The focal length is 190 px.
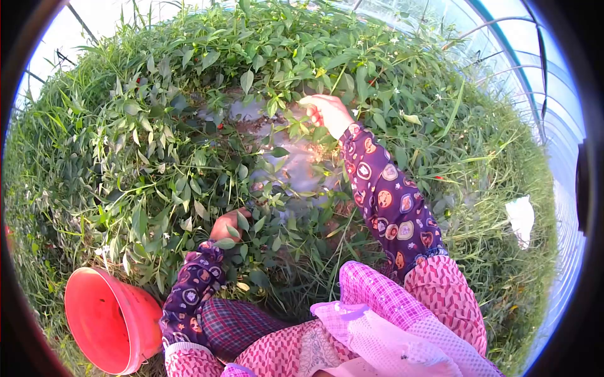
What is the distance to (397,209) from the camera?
30.7cm

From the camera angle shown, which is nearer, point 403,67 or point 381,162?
point 381,162

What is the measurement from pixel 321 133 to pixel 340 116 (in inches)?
5.38

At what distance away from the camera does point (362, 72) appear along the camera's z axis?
340 mm

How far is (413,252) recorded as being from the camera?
0.234 m

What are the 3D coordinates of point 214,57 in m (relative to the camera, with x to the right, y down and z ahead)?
(-0.217, -0.343, 0.393)

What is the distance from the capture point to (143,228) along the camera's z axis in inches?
11.98

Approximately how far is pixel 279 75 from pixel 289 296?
0.726m

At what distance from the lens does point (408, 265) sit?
0.764ft

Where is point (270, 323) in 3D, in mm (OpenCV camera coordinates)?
(-55, 282, 324)

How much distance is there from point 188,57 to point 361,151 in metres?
0.486

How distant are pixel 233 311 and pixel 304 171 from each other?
1.714 feet

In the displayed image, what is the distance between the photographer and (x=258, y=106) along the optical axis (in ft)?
2.579

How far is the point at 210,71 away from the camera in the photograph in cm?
64.1

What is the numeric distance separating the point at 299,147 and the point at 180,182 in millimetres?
456

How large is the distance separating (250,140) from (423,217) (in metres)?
0.640

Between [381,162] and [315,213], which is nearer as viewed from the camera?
[381,162]

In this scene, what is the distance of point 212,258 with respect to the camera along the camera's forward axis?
40.1 cm

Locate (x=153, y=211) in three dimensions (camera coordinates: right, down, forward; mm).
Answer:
(-391, 66, 420)

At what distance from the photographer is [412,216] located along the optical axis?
0.284 m
